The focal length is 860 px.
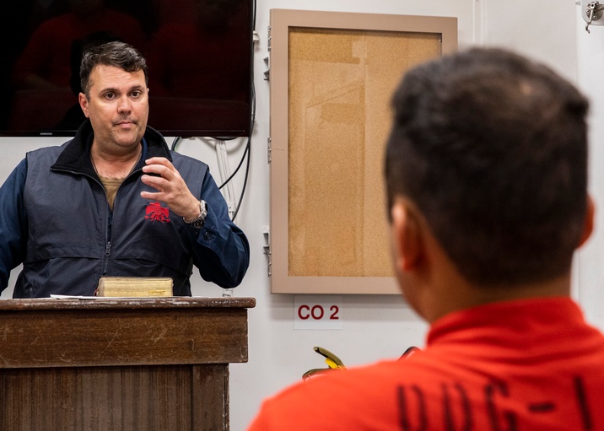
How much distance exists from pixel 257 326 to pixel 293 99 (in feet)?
3.30

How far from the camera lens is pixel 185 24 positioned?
12.1 feet

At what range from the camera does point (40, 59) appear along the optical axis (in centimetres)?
355

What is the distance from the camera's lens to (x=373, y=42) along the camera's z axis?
3.89m

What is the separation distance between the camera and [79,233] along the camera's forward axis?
9.31 feet

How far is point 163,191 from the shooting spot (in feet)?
8.24

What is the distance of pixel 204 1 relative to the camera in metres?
3.69

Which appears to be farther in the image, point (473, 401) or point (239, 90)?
point (239, 90)

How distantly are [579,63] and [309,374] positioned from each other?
1611 mm

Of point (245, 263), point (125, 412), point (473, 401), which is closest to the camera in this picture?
point (473, 401)

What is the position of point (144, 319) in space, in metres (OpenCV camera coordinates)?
(-0.37, 0.25, 2.05)

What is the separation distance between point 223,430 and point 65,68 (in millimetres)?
2026

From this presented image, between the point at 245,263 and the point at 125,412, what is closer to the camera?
the point at 125,412

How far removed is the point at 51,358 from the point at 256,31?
7.12 ft

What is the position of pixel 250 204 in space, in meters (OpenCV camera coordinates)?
(-0.23, -0.05, 3.76)

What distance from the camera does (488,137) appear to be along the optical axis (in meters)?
0.63

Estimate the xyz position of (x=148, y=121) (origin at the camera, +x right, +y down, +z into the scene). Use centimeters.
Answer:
(-64, -40, 363)

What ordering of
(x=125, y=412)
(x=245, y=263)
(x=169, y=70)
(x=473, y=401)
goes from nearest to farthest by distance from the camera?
(x=473, y=401)
(x=125, y=412)
(x=245, y=263)
(x=169, y=70)

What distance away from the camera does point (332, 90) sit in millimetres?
3856

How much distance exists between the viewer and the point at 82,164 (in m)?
2.94

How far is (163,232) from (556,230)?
7.48ft

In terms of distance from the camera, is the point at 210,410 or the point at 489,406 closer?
the point at 489,406

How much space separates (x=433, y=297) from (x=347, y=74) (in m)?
3.26
